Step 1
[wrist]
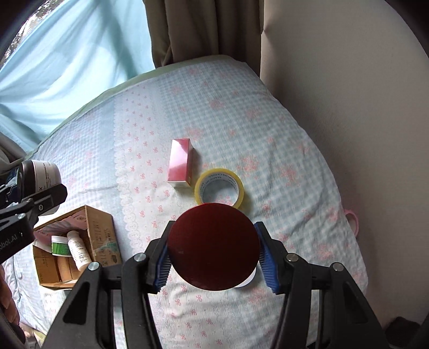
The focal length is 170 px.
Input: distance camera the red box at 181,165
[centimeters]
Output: Around 33.7 cm.
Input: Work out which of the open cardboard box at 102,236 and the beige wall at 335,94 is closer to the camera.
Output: Closer: the open cardboard box
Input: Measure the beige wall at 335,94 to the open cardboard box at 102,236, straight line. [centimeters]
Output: I get 71.8 cm.
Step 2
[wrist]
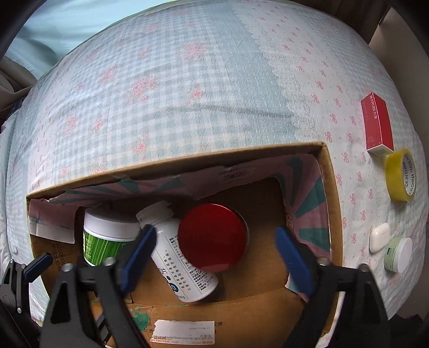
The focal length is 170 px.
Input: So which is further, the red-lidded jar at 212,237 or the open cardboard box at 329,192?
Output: The red-lidded jar lies farther out.
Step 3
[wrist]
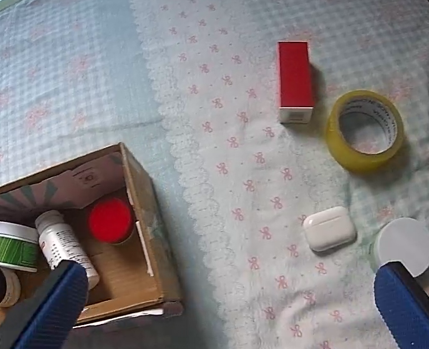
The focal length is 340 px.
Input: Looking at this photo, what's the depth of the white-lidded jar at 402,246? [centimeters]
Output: The camera is 31.8 cm from the white-lidded jar at 402,246.
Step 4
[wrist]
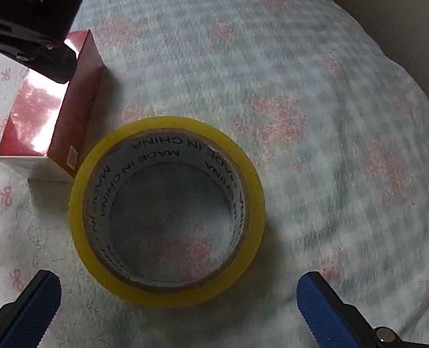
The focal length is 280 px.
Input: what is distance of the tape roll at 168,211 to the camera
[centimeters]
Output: Estimated at 16.3 cm.
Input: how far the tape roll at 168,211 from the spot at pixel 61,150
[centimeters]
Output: About 7.3 cm, straight-line.
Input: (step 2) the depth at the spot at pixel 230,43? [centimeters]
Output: Looks like 20.1 cm.
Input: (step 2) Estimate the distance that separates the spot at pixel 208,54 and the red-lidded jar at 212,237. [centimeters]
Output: My estimate is 25.9 cm.
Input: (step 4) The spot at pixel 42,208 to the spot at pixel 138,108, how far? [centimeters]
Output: I'd say 9.5 cm.
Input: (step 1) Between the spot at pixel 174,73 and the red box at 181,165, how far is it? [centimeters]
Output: Straight line: 41.0 cm.
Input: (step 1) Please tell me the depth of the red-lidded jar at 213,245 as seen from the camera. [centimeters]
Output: Roughly 8.2 cm.
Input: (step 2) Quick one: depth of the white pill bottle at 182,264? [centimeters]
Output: Close to 13.5 cm.
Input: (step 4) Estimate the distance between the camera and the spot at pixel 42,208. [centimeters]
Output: The camera is 15.6 cm from the spot at pixel 42,208.
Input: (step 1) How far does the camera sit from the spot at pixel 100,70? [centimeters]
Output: It's roughly 55.4 cm from the lens.
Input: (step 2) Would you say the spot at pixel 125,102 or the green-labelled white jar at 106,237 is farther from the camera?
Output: Farther: the spot at pixel 125,102
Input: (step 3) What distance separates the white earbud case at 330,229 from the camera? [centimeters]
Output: 36.5 cm, roughly.
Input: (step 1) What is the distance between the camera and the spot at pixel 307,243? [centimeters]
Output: The depth is 29.2 cm.
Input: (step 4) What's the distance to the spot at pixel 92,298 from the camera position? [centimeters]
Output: It's roughly 14.0 cm from the lens.
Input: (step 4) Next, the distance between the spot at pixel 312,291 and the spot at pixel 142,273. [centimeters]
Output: It's about 9.4 cm.
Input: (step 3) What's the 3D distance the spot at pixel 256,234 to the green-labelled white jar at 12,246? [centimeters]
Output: Best guess: 29.9 cm.
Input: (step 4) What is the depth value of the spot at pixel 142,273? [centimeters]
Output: Around 14.9 cm.
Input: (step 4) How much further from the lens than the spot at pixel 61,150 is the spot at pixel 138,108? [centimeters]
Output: Around 4.1 cm, I think.
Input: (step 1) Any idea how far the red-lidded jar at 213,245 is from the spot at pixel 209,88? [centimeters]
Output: Straight line: 50.6 cm.
